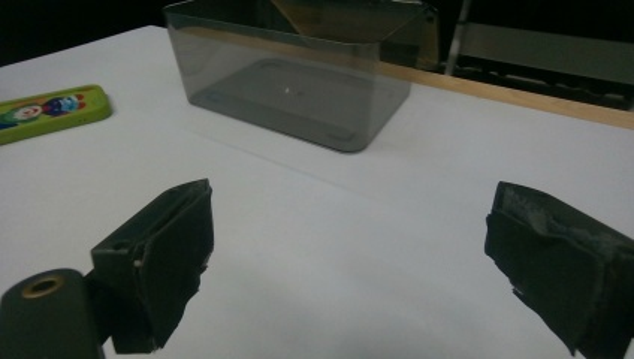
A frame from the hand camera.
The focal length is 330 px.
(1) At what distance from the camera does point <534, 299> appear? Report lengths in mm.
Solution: 74 mm
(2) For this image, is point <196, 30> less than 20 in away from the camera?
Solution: yes
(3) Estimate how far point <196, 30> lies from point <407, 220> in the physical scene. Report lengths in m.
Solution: 0.254 m
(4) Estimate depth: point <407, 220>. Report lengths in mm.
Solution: 236 mm
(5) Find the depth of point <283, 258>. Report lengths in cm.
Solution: 21.1 cm
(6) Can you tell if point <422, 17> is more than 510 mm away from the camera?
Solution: no
